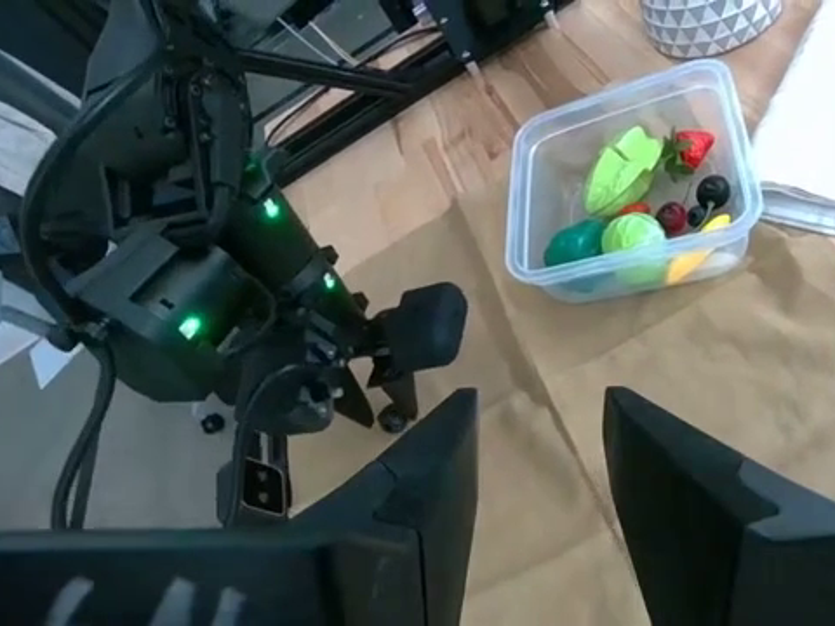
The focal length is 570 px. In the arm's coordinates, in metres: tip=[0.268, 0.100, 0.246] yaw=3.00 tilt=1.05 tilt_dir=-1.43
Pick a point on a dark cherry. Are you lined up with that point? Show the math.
Dark cherry: pixel (714, 190)
Spot straight below the gripper: (734, 605)
Gap right in the image ≈ 0.053 m (as if seen from straight overhead; perspective puts the point's pixel left of the landing spot)
Gap up in the image ≈ 0.267 m
Image right, in the arm's axes = (cos(yaw), sin(yaw)) = (cos(3.00), sin(3.00)) = (-0.990, 0.141)
Image up, in the arm's axes = (-sin(yaw), cos(yaw)) = (-0.141, -0.990)
Move = gap right × image right + gap up × image up = 0.053 × (-0.990, 0.141) + 0.267 × (-0.141, -0.990) = (-0.090, -0.257) m
New position = tip + move = (0.268, 0.100) + (-0.090, -0.257) = (0.178, -0.157) m
Length of the move = √((-0.090)² + (-0.257)²) = 0.272 m
Lined up (within 0.02 m)? 0.272 ≥ 0.02, so no
